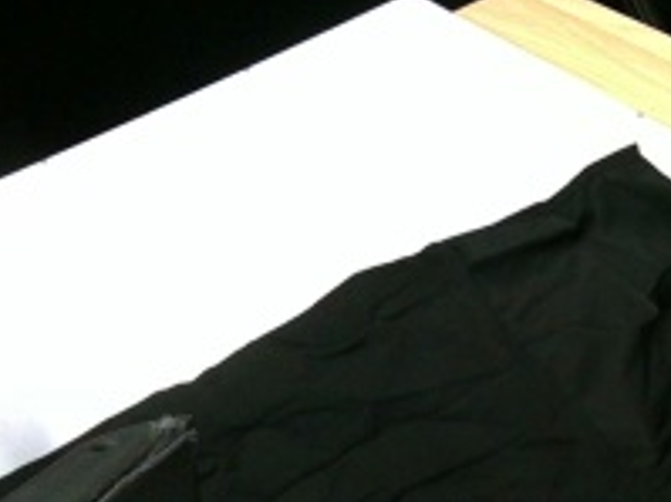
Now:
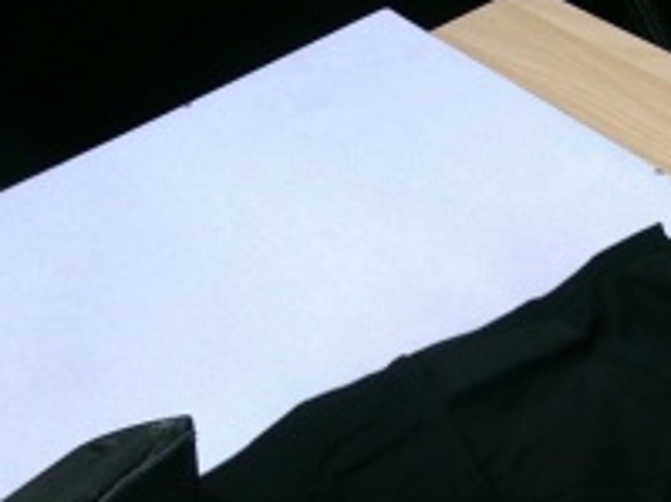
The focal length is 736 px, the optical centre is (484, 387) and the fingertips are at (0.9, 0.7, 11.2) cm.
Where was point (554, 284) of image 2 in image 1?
[552, 193]
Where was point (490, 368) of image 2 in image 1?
[503, 246]
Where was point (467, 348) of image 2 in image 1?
[483, 235]
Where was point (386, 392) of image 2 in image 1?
[421, 264]
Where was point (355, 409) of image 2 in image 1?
[398, 275]
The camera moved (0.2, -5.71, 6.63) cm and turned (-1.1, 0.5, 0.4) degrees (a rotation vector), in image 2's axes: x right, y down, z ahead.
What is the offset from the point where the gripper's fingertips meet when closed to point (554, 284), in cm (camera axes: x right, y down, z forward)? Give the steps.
Match in image 1: (552, 193)
Lens distortion: small
Without the rotation = (552, 193) rotated by (1.1, -0.5, -0.4) degrees = (544, 178)
Parallax in y = 178 − 284 = -106 px
Pixels from centre = 178 − 387 = -209 px
Depth = (focal length × move down − pixels from centre × move ahead) ÷ parallax = (736 × (-5.71) − (-209) × 6.63) ÷ (-106) = (-4202.56 − (-1385.67)) ÷ (-106) = -2816.89 ÷ (-106) = 26.6 cm
Right of the camera = (x − centre x) × depth ÷ focal length = (554 − 484) × 26.6 ÷ 736 = 2.5 cm
Down from the camera = (y − centre y) × depth ÷ focal length = (284 − 387) × 26.6 ÷ 736 = -3.7 cm
From the fingertips = (right, down, depth) − fingertips = (2.5, -3.7, 26.6) − (0.9, 0.7, 11.2) = (1.6, -4.4, 15.4) cm
Would the fingertips close on that exact spot? no
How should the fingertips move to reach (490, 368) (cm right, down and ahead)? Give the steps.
Match in image 1: (503, 246)
Lens distortion: small
Without the rotation = (503, 246) rotated by (1.1, -0.5, -0.4) degrees = (496, 231)
Parallax in y = 231 − 368 = -137 px
Pixels from centre = 231 − 387 = -156 px
Depth = (focal length × move down − pixels from centre × move ahead) ÷ parallax = (736 × (-5.71) − (-156) × 6.63) ÷ (-137) = (-4202.56 − (-1034.28)) ÷ (-137) = -3168.28 ÷ (-137) = 23.1 cm
Right of the camera = (x − centre x) × depth ÷ focal length = (490 − 484) × 23.1 ÷ 736 = 0.2 cm
Down from the camera = (y − centre y) × depth ÷ focal length = (368 − 387) × 23.1 ÷ 736 = -0.6 cm
From the fingertips = (right, down, depth) − fingertips = (0.2, -0.6, 23.1) − (0.9, 0.7, 11.2) = (-0.7, -1.3, 11.9) cm
Would the fingertips close on that exact spot? no
